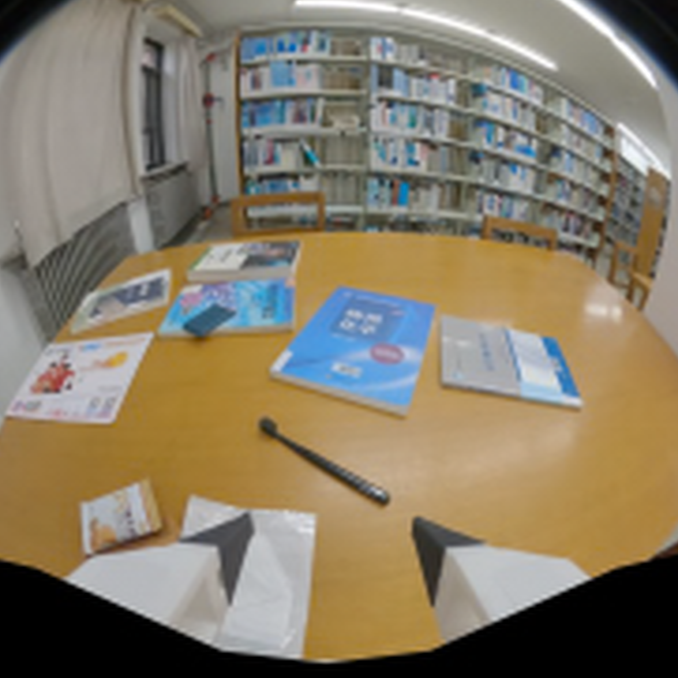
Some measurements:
> Determine whether point (455,410) is positioned at a distance of less than 18 centimeters from the camera.
No.
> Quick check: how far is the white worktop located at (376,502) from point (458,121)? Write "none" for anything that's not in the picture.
none
> Tell me the distance from the camera to the worktop located at (526,473). Write "none" for anything that's not in the picture.
33.8 centimeters.
> Check if point (200,226) is closer to camera than the white sheet located at (275,574). Write "none" for anything that's not in the picture.
No.
> Give the pixel coordinates of a blue booklet. Write "none" for anything that's not in the picture.
(357,346)
